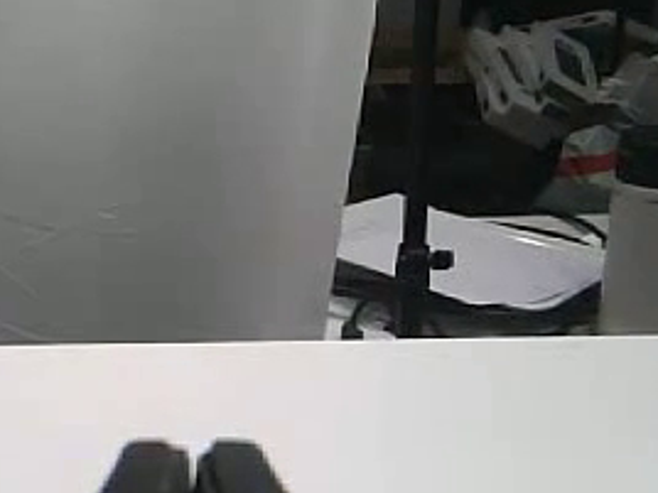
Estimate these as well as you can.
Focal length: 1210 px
**What's the distance from my viewpoint to the point at column 556, row 52? [cm] Just the number.**
417.2

**If I'm looking through this camera, how far away is the point at column 266, row 307? [cm] Just the number.**
108.8

**Judge whether the point at column 639, row 101 lies more than 800 centimeters away from the camera. Yes or no?**
no

